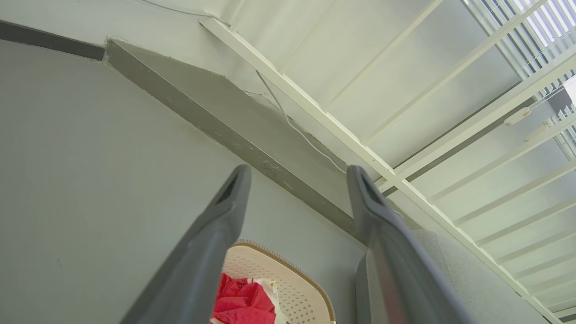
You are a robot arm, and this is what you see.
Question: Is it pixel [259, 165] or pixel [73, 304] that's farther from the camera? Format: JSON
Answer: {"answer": "pixel [259, 165]"}

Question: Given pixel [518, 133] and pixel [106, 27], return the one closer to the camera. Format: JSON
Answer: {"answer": "pixel [106, 27]"}

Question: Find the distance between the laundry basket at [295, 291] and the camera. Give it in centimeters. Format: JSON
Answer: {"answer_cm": 52.0}

